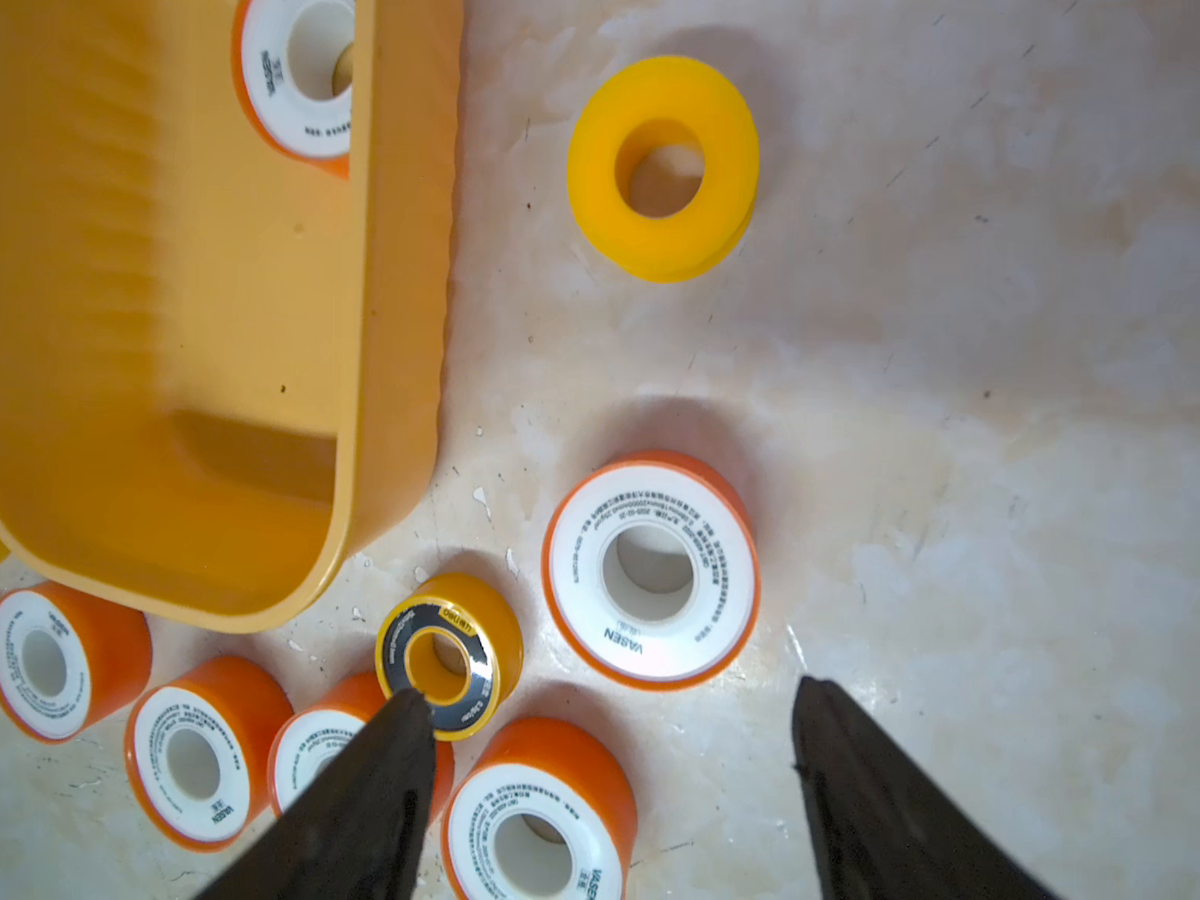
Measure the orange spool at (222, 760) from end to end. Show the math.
Real size ≈ 7.0 cm
Opposite edges: (152, 690), (267, 805)
Size in pixels = √((267 - 152)² + (805 - 690)²) = 163 px
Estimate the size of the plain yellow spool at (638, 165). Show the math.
Real size ≈ 5.8 cm
Opposite edges: (568, 157), (757, 180)
Size in pixels = √((757 - 568)² + (180 - 157)²) = 190 px
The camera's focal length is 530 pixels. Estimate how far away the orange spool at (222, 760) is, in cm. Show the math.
Distance from the camera = focal length · real size / size in pixels = 530 · 7.0 / 163 = 22.8 cm
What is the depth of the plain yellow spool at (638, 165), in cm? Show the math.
Distance from the camera = focal length · real size / size in pixels = 530 · 5.8 / 190 = 16.2 cm
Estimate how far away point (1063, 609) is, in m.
0.167
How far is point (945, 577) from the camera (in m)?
0.174
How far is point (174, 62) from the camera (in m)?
0.221
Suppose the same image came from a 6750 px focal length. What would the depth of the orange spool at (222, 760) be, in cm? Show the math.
Distance from the camera = focal length · real size / size in pixels = 6750 · 7.0 / 163 = 289.9 cm
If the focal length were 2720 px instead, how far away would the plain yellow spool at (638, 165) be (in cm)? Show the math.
Distance from the camera = focal length · real size / size in pixels = 2720 · 5.8 / 190 = 83.0 cm
